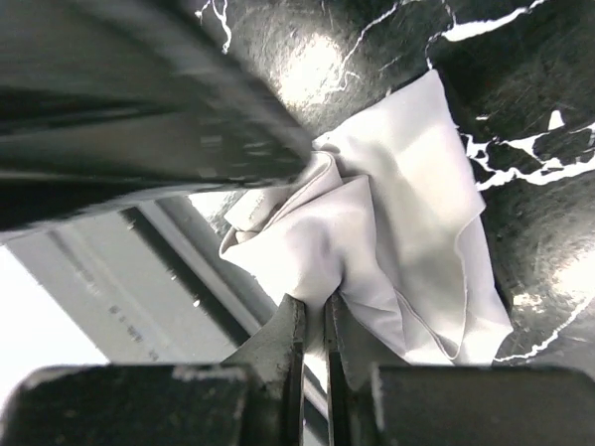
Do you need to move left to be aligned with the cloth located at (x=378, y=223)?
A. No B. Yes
A

